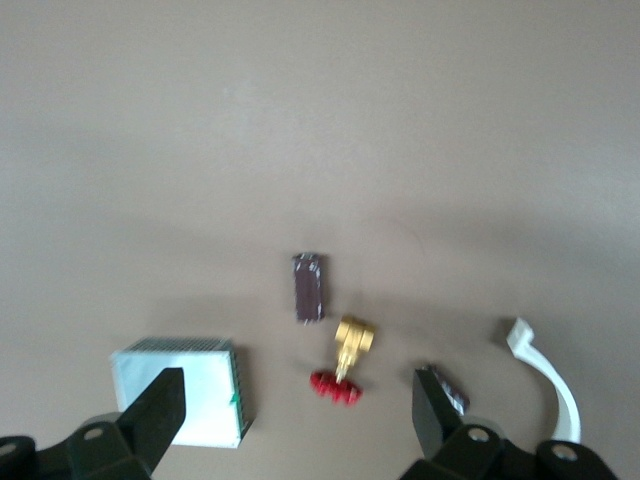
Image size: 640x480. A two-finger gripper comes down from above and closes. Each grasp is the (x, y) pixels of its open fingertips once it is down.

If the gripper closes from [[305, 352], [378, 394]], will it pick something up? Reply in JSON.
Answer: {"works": true}

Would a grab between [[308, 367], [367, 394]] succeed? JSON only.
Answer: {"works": true}

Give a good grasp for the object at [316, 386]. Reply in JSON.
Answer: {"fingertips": [[327, 344], [366, 361]]}

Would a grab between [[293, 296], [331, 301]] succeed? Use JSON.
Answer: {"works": true}

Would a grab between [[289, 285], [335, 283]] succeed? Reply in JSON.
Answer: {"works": true}

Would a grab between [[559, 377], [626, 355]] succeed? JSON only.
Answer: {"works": false, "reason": "finger_hits_object"}

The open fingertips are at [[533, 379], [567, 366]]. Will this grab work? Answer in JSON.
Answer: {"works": true}

